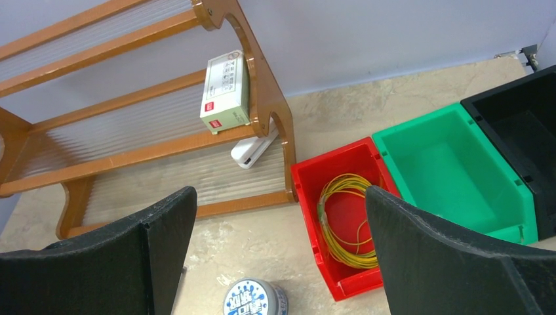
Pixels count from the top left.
[request] Check which of the spot at pixel (528, 229) and the spot at pixel (74, 184) is farther from the camera.
[reply] spot at pixel (74, 184)
[request] the depth at the red bin at pixel (305, 190), in millimetres? Just the number.
[reply] 396
[request] Distance of the spot at pixel (98, 246) from camera < 100 millimetres?
[reply] yes
[request] which is nearer, the spot at pixel (159, 81) or the spot at pixel (528, 238)
[reply] spot at pixel (528, 238)
[request] camera to the spot at pixel (496, 35) distance pls
(Unit: millimetres) Just the number.
[reply] 449
[request] For this image, determine the depth of the spot at pixel (58, 153). (Unit: millimetres) Just the number.
[reply] 485
